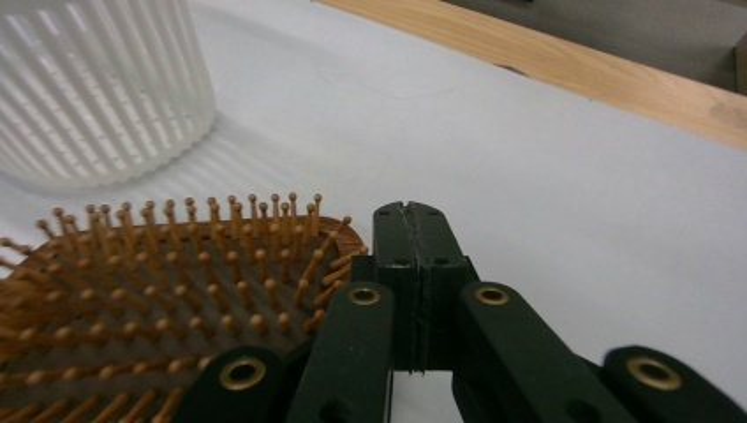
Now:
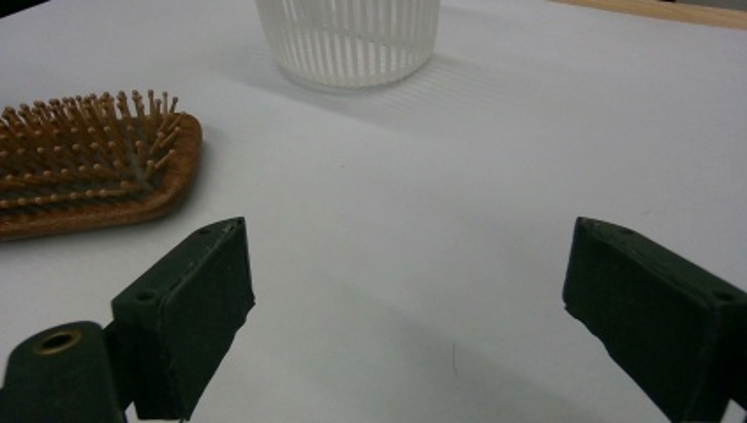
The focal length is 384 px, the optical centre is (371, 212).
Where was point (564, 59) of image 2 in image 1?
[399, 140]
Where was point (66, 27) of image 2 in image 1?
out of view
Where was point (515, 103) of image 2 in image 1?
hidden
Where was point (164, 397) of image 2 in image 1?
on the gripper
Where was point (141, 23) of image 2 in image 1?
out of view
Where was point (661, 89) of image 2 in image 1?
[506, 207]
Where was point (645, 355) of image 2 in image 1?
on the gripper
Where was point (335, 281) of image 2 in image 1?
out of view
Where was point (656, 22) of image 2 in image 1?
[530, 83]
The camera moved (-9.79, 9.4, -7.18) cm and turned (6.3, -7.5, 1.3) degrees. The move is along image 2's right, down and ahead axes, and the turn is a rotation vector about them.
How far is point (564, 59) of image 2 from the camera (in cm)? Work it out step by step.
Match in image 1: (399, 140)
Lens distortion: small
Without the rotation = (399, 140) rotated by (-6.3, 7.5, -1.3) degrees = (448, 181)
Disparity in y = 181 - 59 = 122 px
Pixels from centre = 181 - 212 = -31 px
Depth = (focal length * move down - pixels from centre * move ahead) / disparity = (384 * 9.4 - (-31) * (-7.18)) / 122 = (3609.6 - 222.58) / 122 = 3387.02 / 122 = 27.8 cm
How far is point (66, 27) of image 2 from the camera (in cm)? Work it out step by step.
Match in image 1: out of view, so can't triangulate
Estimated depth ~ 36.8 cm
